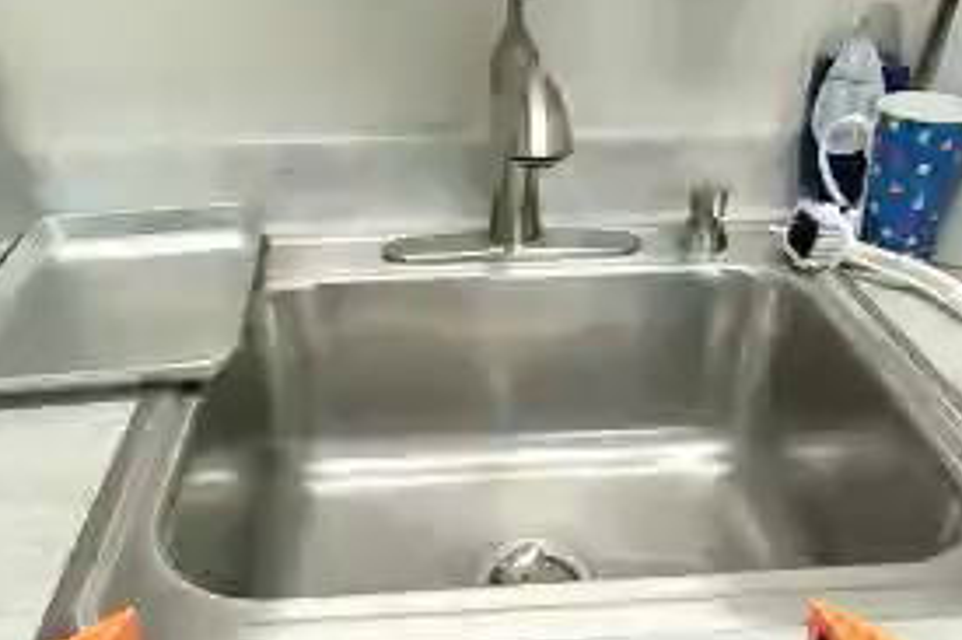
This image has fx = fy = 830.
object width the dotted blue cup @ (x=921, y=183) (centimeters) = 8.1
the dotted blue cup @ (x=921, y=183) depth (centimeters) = 73.5
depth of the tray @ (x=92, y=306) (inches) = 29.3
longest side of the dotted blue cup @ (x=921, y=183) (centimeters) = 13.6
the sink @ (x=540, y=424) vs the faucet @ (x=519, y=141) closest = faucet
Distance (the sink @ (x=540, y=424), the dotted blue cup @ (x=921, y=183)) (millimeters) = 414
